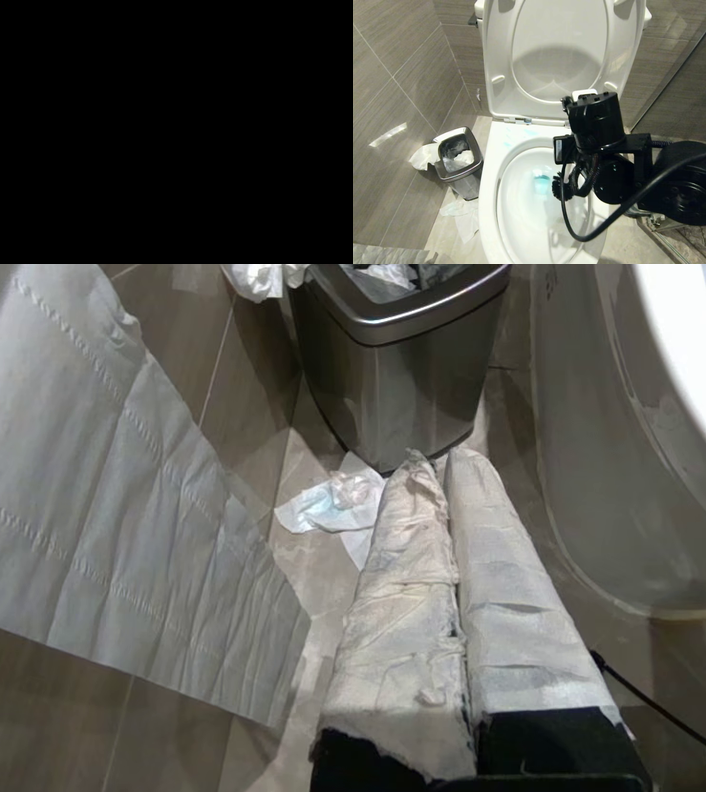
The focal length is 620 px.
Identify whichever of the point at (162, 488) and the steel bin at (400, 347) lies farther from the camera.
The steel bin at (400, 347)
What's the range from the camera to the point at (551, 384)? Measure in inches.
29.0 inches
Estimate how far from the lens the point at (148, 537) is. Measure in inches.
9.1 inches
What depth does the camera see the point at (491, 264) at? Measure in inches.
21.4 inches
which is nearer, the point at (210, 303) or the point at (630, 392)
The point at (630, 392)
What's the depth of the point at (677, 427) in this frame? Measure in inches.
14.3 inches
